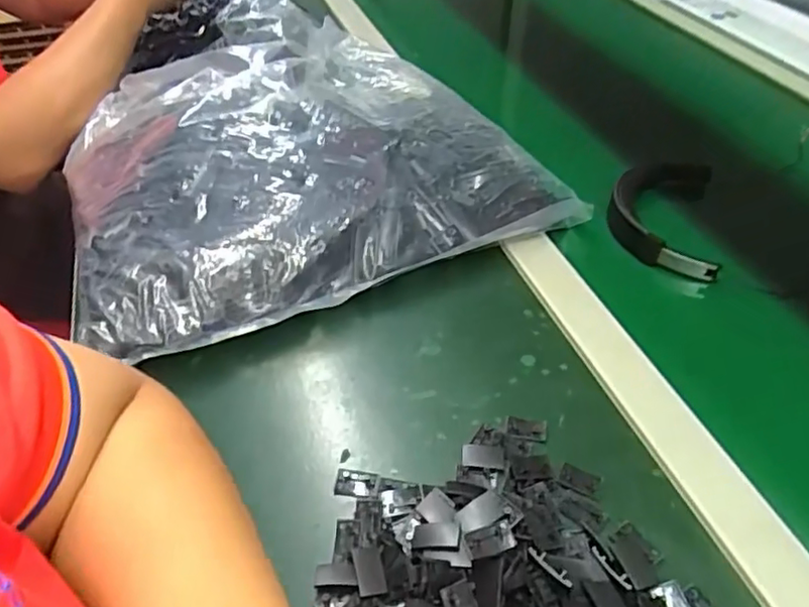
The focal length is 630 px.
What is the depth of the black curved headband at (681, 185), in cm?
56.7
